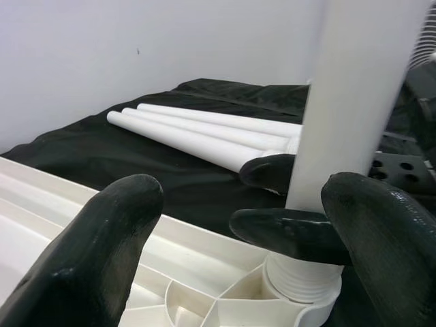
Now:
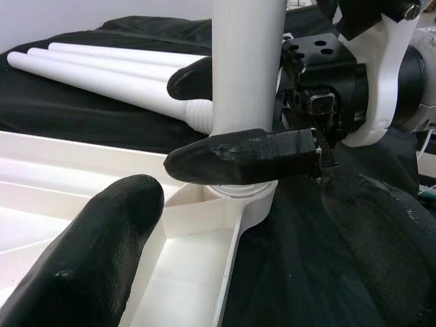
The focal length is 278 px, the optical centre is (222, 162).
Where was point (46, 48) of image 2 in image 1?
[136, 108]
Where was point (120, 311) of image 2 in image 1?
on the gripper
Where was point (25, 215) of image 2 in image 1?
hidden
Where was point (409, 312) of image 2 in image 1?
on the gripper
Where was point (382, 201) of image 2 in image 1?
on the gripper
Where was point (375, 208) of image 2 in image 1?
on the gripper
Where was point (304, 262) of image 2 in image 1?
out of view
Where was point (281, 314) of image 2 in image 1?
out of view
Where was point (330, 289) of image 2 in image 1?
out of view
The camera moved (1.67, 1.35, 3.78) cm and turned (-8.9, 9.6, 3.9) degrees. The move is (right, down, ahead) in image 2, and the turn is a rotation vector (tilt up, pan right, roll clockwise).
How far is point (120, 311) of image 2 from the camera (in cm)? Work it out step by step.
Same point in image 1: it moves with the camera, so can't triangulate
Depth by eye ≈ 6.7 cm
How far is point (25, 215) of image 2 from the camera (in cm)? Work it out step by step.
Same point in image 1: hidden, so can't triangulate
Depth by eye ≈ 20.4 cm
